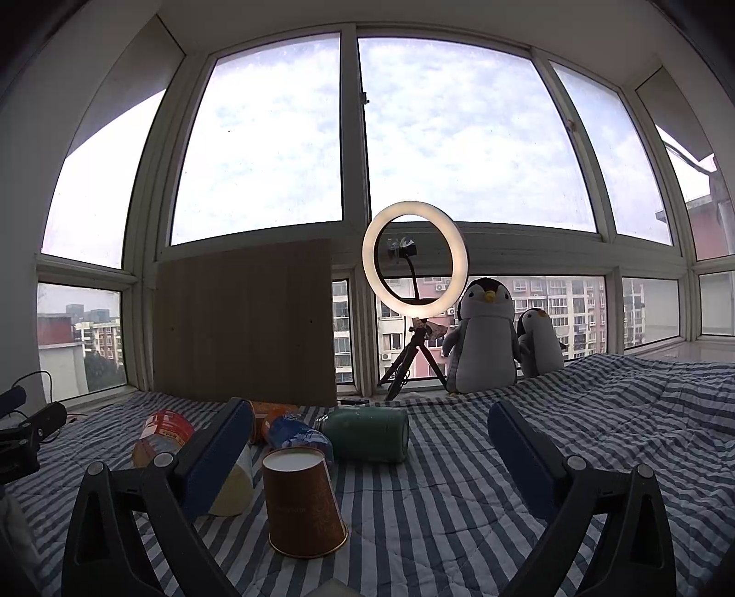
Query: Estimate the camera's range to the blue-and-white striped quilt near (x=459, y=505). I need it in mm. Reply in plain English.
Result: The scene depth at the blue-and-white striped quilt near (x=459, y=505) is 233 millimeters.
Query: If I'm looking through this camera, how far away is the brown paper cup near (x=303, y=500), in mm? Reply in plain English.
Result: The brown paper cup near (x=303, y=500) has a depth from the camera of 181 millimeters.
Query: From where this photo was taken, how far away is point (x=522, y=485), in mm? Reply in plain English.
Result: The range from the camera to point (x=522, y=485) is 70 millimeters.
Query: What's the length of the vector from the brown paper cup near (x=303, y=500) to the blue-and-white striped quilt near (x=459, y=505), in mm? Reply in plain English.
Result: Going straight from the brown paper cup near (x=303, y=500) to the blue-and-white striped quilt near (x=459, y=505) covers 160 millimeters.
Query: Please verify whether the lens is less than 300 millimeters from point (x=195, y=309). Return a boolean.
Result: false
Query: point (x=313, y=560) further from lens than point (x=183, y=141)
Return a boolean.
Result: false
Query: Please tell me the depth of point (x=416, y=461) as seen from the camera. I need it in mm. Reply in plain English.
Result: Point (x=416, y=461) sits 344 millimeters from the camera.
